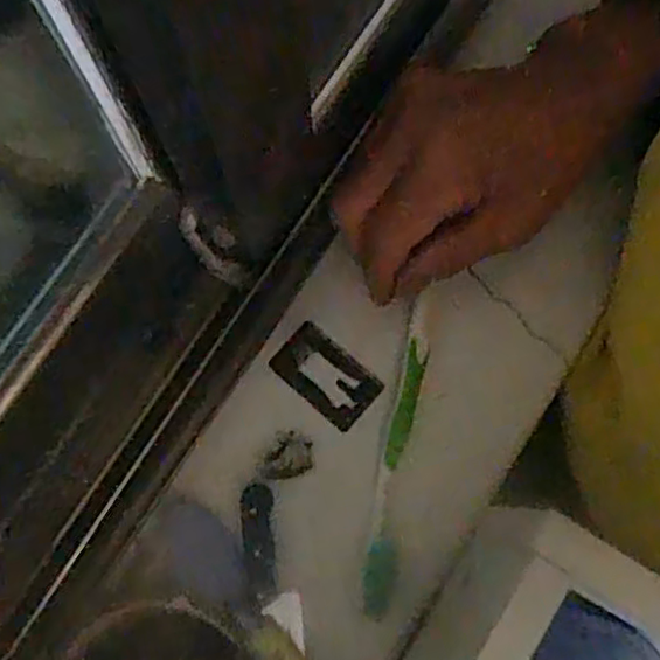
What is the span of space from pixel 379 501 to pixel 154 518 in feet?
0.323

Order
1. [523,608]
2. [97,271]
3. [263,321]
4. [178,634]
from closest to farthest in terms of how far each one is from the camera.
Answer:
1. [523,608]
2. [97,271]
3. [178,634]
4. [263,321]

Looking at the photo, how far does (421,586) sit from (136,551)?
12.3 centimetres

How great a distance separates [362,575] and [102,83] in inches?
8.58

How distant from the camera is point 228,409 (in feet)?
1.141

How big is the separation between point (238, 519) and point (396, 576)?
2.88 inches

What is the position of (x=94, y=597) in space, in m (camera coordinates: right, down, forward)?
(-0.099, 0.112, 0.316)

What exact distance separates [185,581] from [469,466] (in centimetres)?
13.4

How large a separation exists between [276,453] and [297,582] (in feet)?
0.188

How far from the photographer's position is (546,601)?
253 millimetres

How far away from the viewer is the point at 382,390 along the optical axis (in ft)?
1.167

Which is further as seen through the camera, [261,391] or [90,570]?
[261,391]

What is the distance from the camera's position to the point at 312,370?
359mm

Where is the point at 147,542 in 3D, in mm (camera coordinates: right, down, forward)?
(-79, 92, 325)

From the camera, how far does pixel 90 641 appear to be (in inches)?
12.36

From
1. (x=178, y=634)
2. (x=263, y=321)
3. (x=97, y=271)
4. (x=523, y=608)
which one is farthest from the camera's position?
(x=263, y=321)

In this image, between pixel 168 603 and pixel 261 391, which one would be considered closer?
pixel 168 603

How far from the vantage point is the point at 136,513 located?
32.8 centimetres

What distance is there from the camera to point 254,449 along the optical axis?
345mm

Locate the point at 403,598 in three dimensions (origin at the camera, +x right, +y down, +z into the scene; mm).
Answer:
(31, 114, 321)

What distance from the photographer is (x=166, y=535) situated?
1.076 feet

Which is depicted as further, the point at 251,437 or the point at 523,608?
the point at 251,437

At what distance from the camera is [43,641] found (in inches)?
12.23
